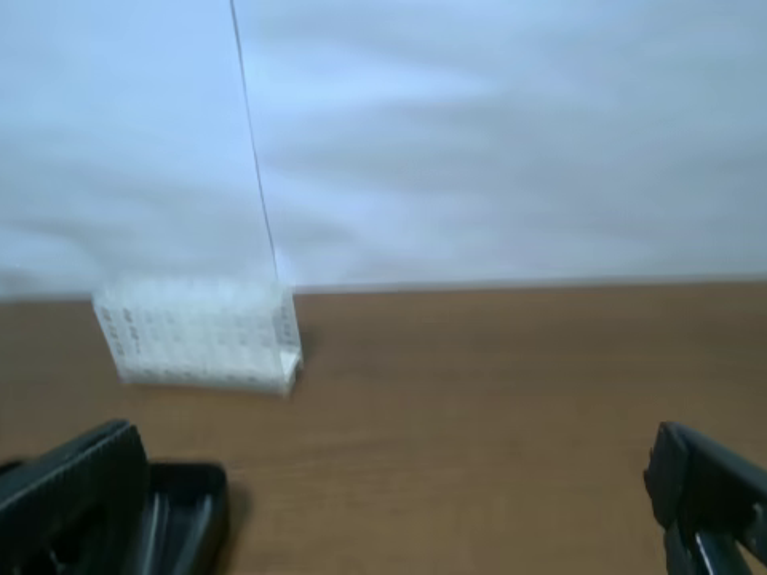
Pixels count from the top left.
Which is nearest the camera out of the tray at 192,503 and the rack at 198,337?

the tray

